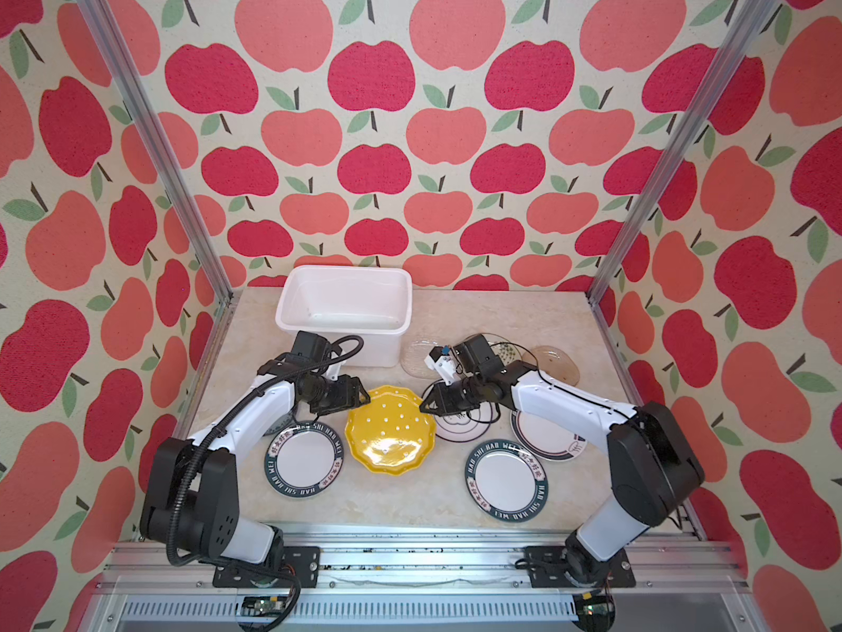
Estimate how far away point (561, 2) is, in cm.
73.7
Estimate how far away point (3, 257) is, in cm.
54.7
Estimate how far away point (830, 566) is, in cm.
59.3
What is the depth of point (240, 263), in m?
1.188
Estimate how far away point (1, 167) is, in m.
0.542
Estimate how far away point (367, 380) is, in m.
1.032
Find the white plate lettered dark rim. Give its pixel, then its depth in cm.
(505, 478), 86.0 cm
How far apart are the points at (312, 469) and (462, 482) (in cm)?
33.7
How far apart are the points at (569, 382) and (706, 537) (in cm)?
41.6
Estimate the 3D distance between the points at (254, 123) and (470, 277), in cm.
73.1
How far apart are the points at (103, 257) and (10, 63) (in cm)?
30.8
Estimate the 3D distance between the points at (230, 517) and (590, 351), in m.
0.996
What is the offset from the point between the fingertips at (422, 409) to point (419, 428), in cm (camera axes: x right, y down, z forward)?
-0.7, 3.7, -2.4
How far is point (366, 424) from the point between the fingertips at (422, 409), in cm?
13.0
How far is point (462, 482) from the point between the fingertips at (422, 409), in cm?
18.3
